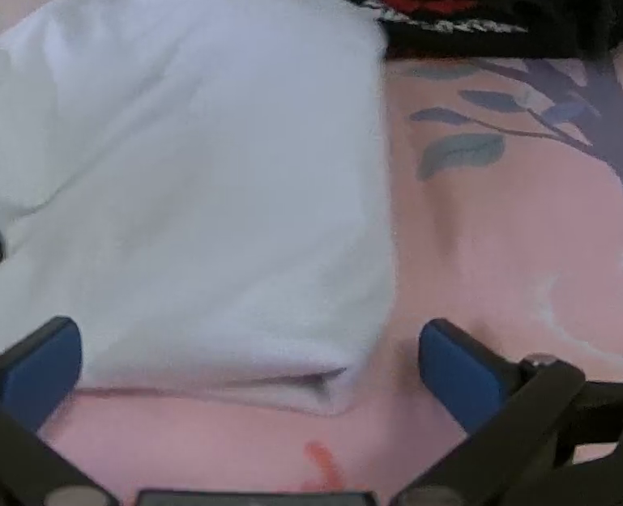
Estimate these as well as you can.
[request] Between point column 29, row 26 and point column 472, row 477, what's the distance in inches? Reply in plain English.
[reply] Approximately 11.0 in.
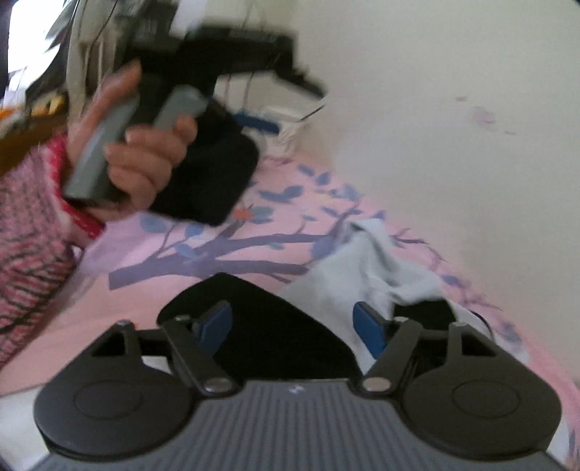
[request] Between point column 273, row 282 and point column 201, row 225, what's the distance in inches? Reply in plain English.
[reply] Approximately 4.4 in.
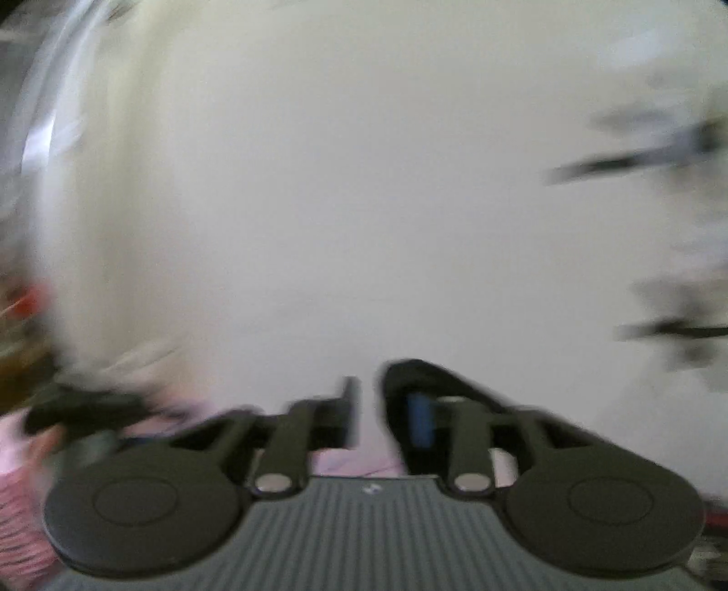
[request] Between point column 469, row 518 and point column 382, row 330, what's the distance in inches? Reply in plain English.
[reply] Approximately 13.5 in.
